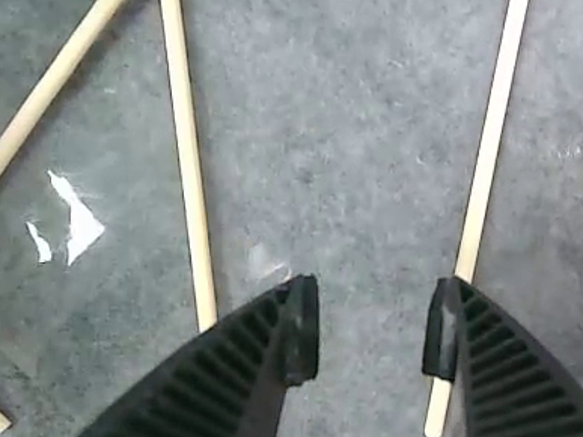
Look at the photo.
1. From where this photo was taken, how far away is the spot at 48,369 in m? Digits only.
0.216
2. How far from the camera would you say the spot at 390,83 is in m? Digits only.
0.208
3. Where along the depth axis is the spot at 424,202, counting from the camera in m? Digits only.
0.209
